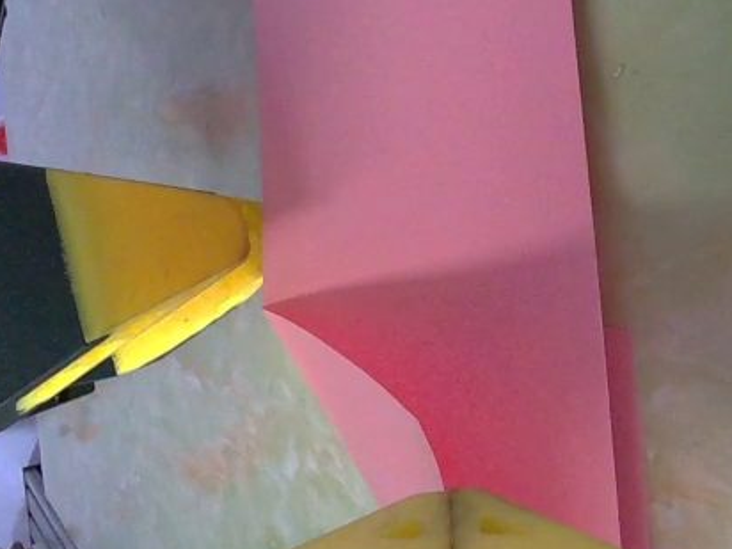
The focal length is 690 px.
Operator: From the spot at (572,485), how far is the spot at (249,343)? (Unit: cm) A rough figure will do. Say it as you would aloud.
Robot: fifteen centimetres
Operator: Where along the depth axis is the spot at (249,343), counting from the camera? (Unit: cm) A rough figure will do. Say it as you would aloud.
Robot: twenty-five centimetres
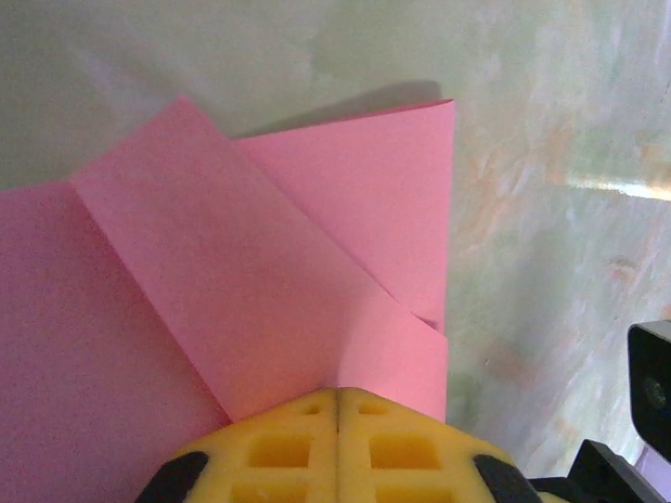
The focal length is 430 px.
Operator: From the spot at (440,65), how far is the spot at (555,464)? (Unit: cm) A rough figure will do. Say it as you would aloud.
Robot: twenty-six centimetres
Operator: Where along the depth axis is the spot at (571,297), counting from the camera? (Unit: cm) A rough figure will do. Say it as you would aloud.
Robot: nineteen centimetres
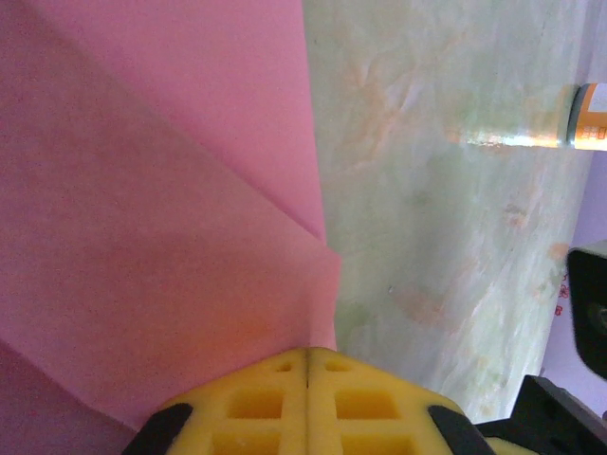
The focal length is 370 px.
Operator: From the spot at (316,153), how far is the spot at (598,296)? (Unit: cm) A rough figure will do. Say it as you would aloud.
Robot: nine centimetres
Operator: Where along the depth axis is the spot at (465,395), counting from the camera? (Unit: cm) A rough figure will do. Say it as you would aloud.
Robot: twenty-four centimetres
